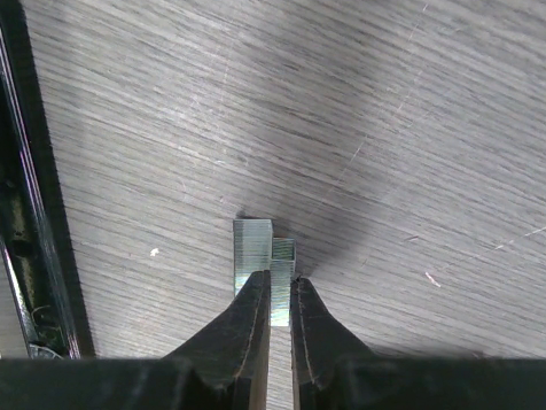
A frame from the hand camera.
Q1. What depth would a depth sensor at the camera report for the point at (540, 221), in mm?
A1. approximately 138 millimeters

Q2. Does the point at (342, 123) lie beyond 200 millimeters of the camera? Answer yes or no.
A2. no

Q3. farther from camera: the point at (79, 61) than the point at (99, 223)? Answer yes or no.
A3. no

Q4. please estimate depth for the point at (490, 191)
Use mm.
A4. approximately 134 millimeters

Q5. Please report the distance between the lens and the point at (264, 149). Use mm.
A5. approximately 134 millimeters

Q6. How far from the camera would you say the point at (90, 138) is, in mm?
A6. approximately 137 millimeters

